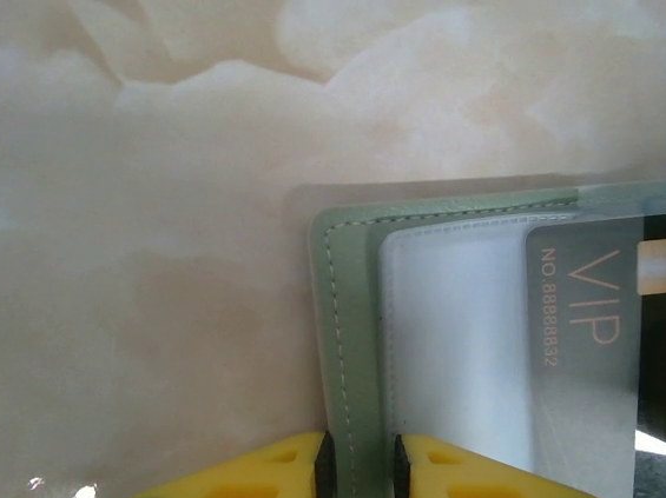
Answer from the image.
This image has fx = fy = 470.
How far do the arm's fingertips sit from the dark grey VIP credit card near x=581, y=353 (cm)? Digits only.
5.0
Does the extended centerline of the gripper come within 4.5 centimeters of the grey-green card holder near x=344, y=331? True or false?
true
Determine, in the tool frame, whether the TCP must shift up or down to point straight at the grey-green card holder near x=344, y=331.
up
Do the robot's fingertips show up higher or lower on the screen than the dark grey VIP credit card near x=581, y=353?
lower
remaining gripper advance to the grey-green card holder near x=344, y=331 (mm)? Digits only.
8
